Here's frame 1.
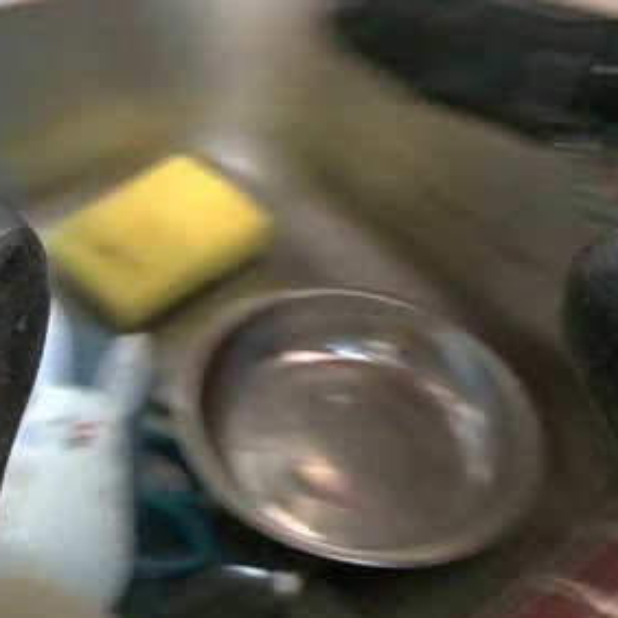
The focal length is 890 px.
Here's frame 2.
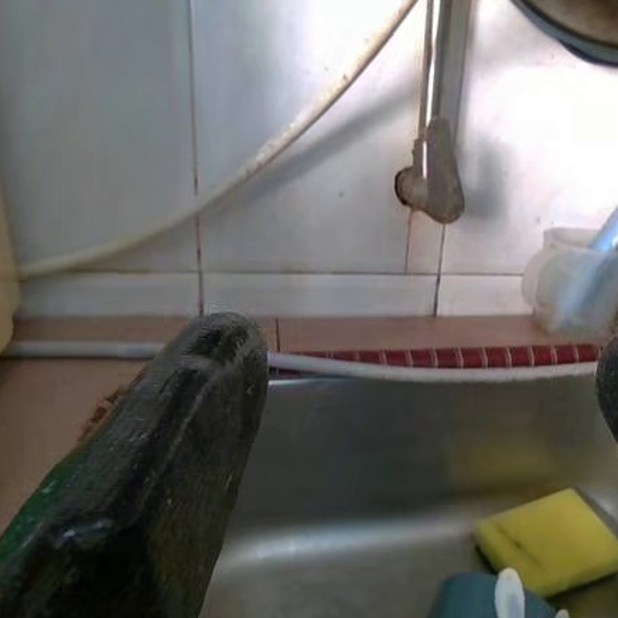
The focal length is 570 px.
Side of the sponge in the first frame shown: left.
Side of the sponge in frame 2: right.
